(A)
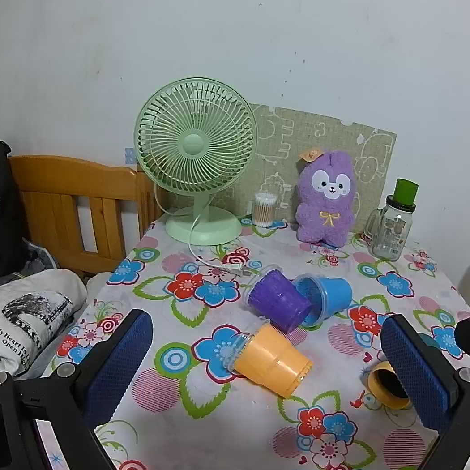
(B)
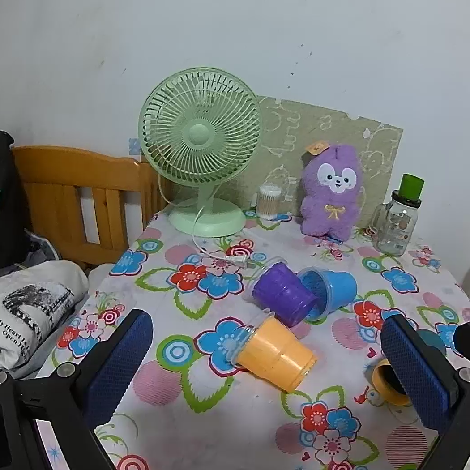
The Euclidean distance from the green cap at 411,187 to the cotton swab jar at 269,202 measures thirty-three centimetres.
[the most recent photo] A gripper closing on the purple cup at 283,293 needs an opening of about eight centimetres.
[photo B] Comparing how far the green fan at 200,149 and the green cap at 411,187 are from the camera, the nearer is the green fan.
